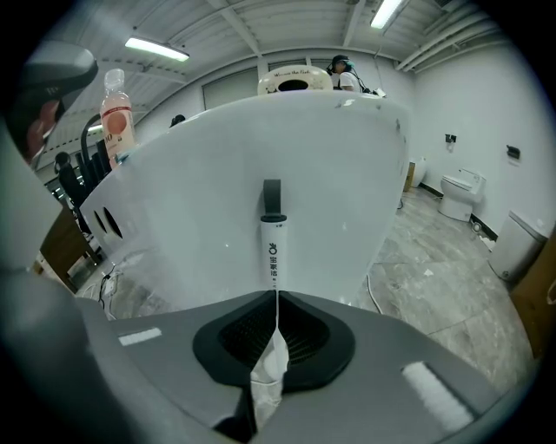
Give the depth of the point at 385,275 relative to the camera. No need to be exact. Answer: 510mm
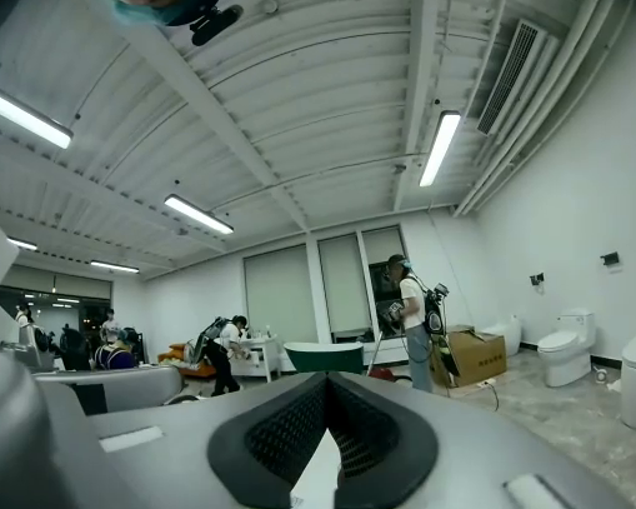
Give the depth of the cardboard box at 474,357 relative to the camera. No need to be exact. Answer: 1483mm
